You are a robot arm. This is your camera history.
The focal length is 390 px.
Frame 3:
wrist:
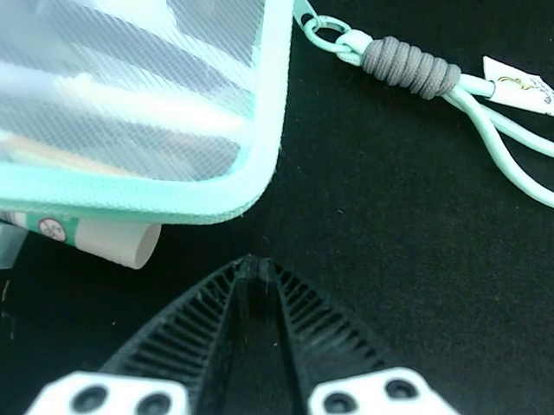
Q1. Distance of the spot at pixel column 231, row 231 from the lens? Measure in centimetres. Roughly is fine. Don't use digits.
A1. eighteen centimetres

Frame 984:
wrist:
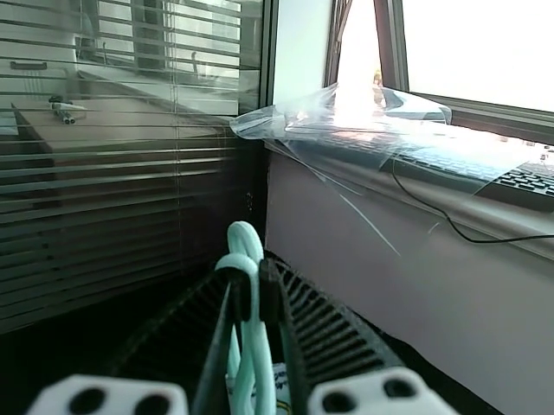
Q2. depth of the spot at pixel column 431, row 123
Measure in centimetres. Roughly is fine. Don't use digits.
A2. sixty-nine centimetres

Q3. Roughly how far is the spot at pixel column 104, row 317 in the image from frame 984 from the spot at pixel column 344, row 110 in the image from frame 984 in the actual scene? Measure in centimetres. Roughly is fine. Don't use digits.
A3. fifty-six centimetres

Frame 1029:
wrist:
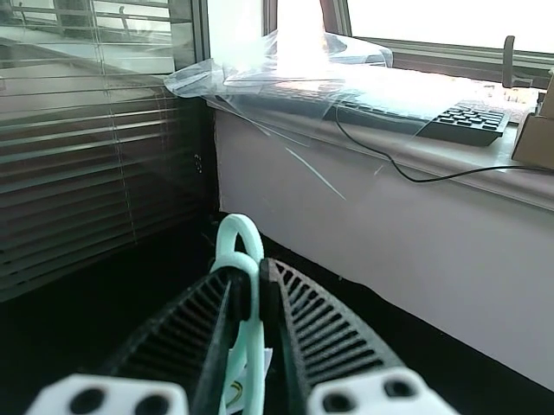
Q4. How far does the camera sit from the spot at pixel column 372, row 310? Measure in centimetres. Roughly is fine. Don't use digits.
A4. sixty-two centimetres

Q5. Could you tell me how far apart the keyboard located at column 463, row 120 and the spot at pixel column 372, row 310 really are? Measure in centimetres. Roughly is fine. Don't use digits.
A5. thirty-two centimetres

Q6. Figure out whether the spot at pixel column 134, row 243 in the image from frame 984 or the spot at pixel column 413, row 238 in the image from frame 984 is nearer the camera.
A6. the spot at pixel column 413, row 238 in the image from frame 984

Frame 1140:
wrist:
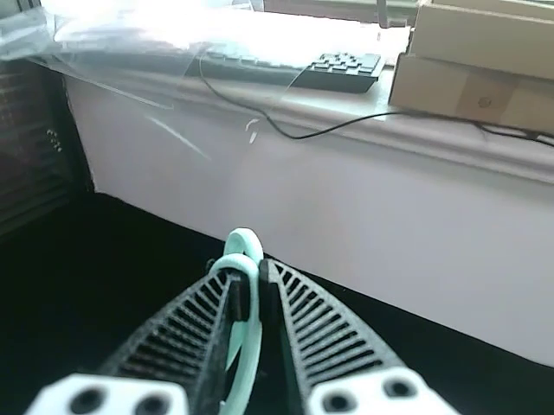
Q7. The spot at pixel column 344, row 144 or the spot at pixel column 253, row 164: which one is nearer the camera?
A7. the spot at pixel column 344, row 144

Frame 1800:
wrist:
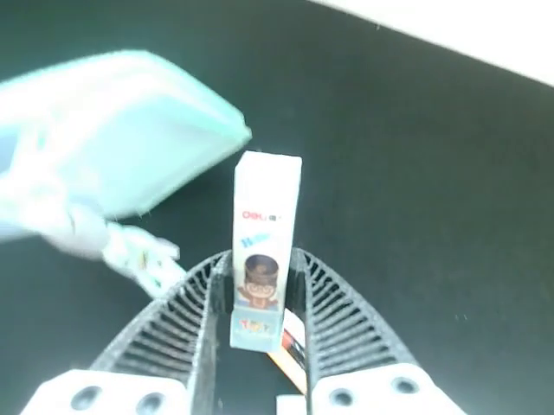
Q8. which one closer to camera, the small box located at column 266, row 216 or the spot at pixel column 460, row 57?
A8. the small box located at column 266, row 216

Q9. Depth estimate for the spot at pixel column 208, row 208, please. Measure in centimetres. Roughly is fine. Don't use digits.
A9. thirty-seven centimetres

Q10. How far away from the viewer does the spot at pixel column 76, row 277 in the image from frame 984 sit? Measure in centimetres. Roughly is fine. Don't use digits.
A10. sixty-six centimetres

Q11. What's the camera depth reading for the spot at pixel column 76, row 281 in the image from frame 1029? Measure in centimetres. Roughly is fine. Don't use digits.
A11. sixty-eight centimetres

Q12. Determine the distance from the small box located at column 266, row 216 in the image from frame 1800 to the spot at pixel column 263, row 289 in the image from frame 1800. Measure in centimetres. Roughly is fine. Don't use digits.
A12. three centimetres

